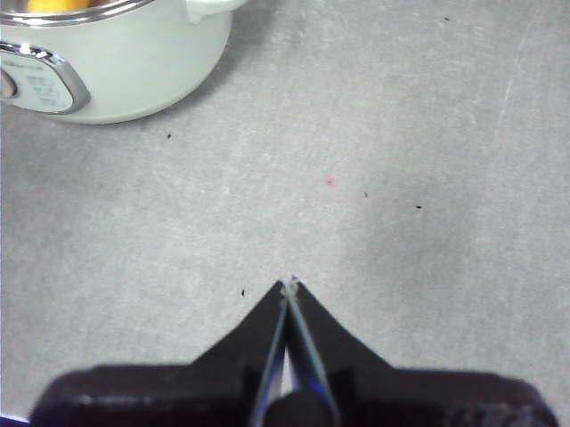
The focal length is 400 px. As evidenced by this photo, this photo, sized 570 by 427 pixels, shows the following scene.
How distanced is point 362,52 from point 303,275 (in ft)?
0.853

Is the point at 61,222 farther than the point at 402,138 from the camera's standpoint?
No

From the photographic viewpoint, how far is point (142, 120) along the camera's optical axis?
389 mm

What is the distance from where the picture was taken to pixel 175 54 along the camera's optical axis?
32.3 centimetres

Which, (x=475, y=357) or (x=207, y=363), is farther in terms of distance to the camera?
(x=475, y=357)

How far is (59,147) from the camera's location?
1.216 feet

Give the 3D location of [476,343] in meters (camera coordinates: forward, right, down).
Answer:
(0.353, 0.162, 0.115)

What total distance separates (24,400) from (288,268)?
0.739 feet

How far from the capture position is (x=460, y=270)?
14.72 inches

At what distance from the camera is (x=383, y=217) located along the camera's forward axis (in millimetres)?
383

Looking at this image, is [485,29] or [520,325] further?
[485,29]

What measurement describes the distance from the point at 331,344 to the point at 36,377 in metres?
0.315

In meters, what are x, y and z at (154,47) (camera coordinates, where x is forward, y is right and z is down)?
(0.303, -0.103, -0.124)

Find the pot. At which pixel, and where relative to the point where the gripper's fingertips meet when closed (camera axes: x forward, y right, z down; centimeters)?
(134, 71), offset (17.6, -12.1, -13.4)

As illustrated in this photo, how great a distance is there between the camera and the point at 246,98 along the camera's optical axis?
0.410 meters

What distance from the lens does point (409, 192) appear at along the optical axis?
0.395 meters

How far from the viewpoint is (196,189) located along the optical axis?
0.372 m

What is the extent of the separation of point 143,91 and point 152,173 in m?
0.076
